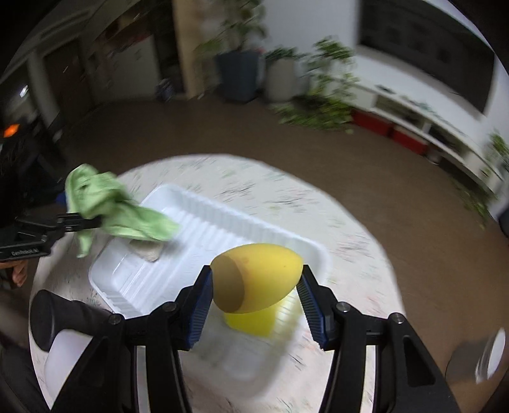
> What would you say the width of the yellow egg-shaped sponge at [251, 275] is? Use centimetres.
My estimate is 4.8 centimetres.
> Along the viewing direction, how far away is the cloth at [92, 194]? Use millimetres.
135 millimetres.
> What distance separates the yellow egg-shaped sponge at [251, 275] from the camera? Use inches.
Close to 3.5 inches.
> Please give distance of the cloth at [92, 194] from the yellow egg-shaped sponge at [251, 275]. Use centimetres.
Approximately 16.6 centimetres.
